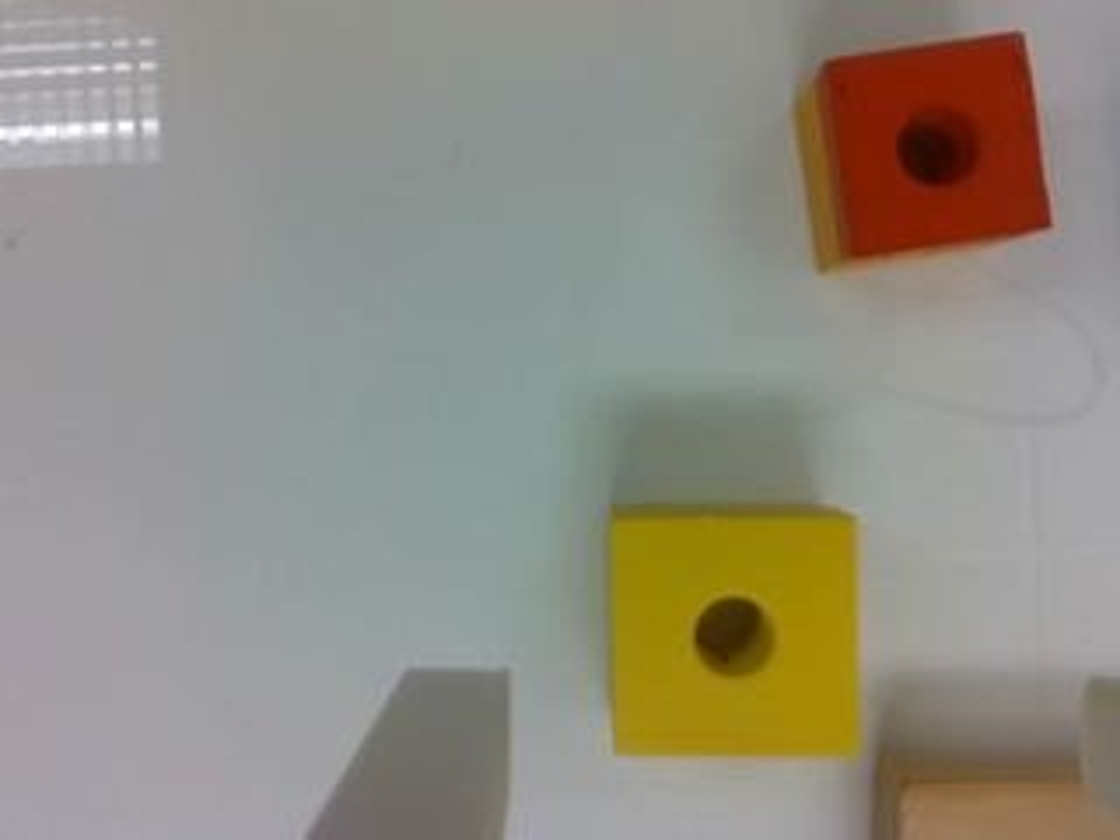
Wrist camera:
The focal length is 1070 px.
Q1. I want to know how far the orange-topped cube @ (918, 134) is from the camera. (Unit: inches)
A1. The camera is 8.9 in from the orange-topped cube @ (918, 134).

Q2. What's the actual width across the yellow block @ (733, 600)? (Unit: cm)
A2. About 4.9 cm, judging by the image.

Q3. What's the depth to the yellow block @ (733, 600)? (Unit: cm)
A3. 23.3 cm from the camera.

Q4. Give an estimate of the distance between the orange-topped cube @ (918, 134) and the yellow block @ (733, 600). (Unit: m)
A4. Roughly 0.106 m in a straight line.

